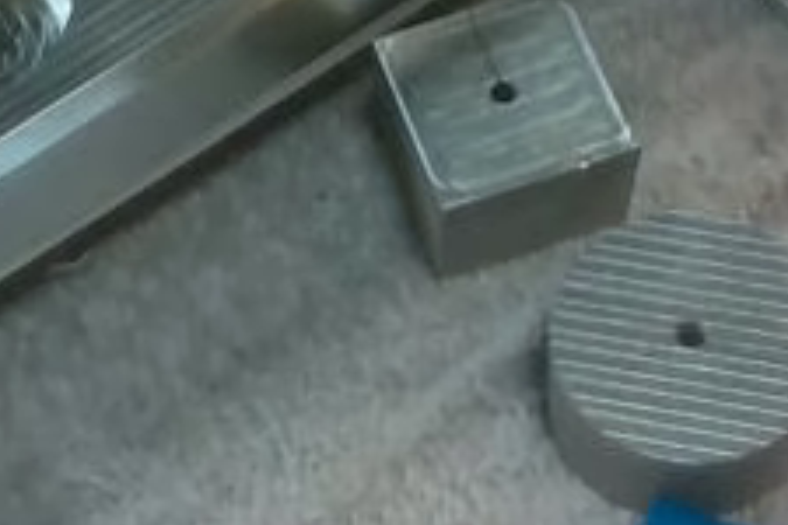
**Vertically in the image, from the grey square block at (516,141) to the round ribbed metal disc: up or down?**
down

**Is the round ribbed metal disc to the left or right of the grey square block at (516,141) in the image?**
right

